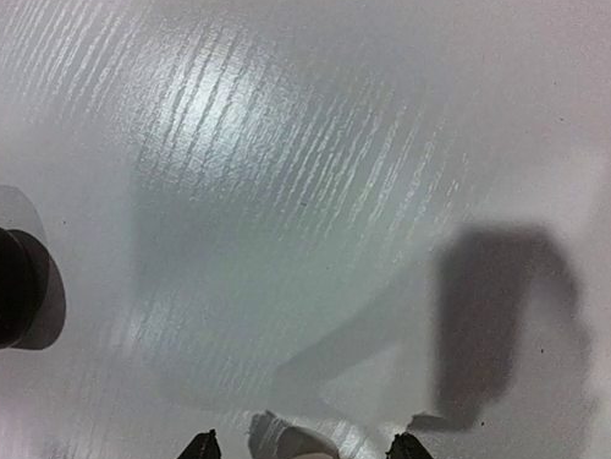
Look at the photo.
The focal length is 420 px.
Relative to the camera, the spot at (136,98) sits at a depth of 11 centimeters.
A straight line from the spot at (136,98) to the spot at (15,289) would be 7 centimeters long.
The spot at (424,236) lies at roughly 10 centimeters from the camera.
